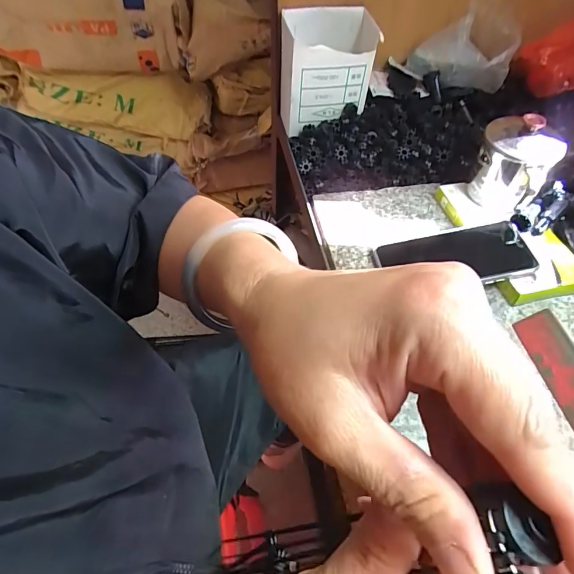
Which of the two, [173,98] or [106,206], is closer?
[106,206]

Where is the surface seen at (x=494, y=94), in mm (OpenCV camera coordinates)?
(323, -300, 603)

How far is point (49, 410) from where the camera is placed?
0.720ft

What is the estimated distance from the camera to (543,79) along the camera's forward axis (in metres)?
0.61

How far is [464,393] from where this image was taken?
0.10m

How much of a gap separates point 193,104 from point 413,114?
2.274ft

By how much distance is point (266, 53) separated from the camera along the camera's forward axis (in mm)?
986

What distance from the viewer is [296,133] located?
23.90 inches

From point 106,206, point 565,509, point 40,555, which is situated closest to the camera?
point 565,509

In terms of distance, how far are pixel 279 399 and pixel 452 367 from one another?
0.174 feet

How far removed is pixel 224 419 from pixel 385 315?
1.396ft

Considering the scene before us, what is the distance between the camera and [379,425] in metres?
0.12

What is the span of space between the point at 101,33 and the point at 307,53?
0.62 metres

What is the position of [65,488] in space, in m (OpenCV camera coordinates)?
(-0.110, 0.100, 0.205)

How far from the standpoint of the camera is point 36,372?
217mm

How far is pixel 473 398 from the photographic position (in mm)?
101

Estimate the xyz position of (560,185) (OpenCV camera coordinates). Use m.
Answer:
(0.325, -0.121, 0.463)

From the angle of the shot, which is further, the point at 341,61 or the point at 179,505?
the point at 341,61

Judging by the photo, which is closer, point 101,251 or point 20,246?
point 20,246

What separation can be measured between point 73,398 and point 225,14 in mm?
992

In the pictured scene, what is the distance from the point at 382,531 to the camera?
13.4cm

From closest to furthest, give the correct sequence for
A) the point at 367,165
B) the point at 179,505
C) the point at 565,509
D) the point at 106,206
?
the point at 565,509, the point at 106,206, the point at 179,505, the point at 367,165
